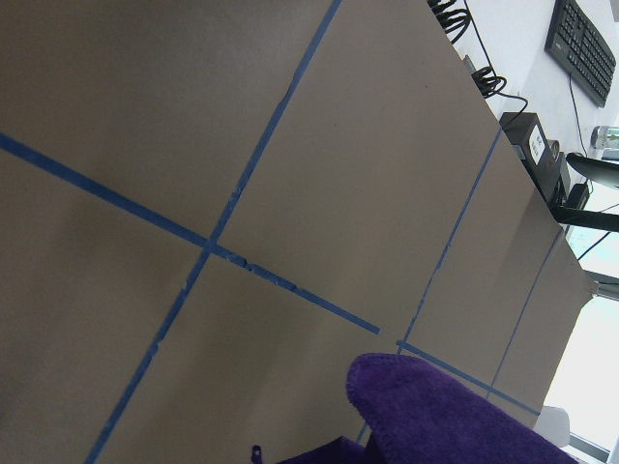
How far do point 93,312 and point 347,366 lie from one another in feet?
1.174

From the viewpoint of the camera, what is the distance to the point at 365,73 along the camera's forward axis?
0.524 meters

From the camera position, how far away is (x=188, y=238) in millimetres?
417

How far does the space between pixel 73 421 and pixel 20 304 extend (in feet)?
0.387

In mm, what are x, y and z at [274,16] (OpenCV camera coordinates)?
(-34, -208, 429)

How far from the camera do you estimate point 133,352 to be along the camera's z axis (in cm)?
40.6

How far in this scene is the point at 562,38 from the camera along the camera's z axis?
1.042 meters

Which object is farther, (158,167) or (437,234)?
(437,234)

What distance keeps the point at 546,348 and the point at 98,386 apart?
1.127m

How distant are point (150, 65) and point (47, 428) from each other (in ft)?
1.016

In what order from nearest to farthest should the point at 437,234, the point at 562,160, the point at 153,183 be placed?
the point at 153,183 → the point at 437,234 → the point at 562,160

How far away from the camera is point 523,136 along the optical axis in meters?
0.911

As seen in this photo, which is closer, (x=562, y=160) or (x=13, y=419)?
(x=13, y=419)

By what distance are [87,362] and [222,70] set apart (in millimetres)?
281

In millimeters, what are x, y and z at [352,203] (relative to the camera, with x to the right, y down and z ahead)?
(53, -39, 557)

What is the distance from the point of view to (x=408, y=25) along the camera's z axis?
1.825 ft

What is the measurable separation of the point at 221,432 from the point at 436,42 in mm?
555

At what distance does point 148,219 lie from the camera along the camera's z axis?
0.388 m

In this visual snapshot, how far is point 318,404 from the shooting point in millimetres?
595

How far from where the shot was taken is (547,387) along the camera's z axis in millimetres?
1246

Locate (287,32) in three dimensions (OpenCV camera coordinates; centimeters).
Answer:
(-2.2, -19.9, 44.3)

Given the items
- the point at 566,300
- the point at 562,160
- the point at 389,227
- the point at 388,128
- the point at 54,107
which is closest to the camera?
the point at 54,107
